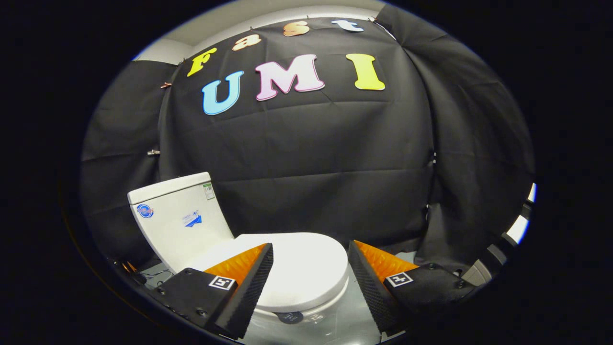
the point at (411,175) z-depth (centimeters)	69
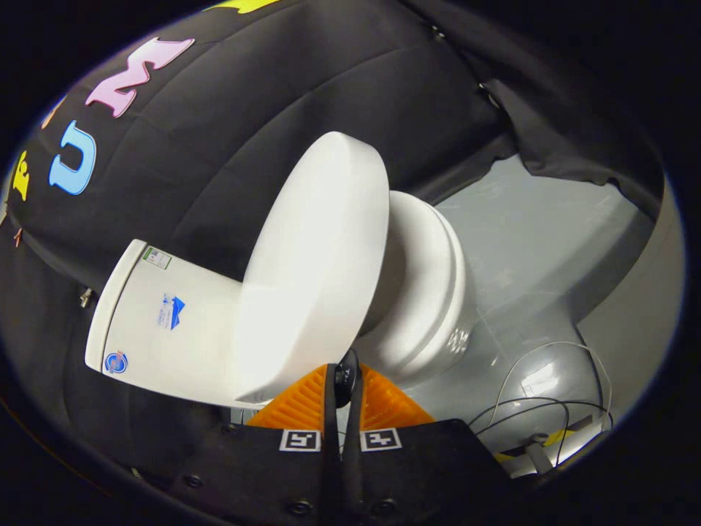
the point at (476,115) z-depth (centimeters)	55
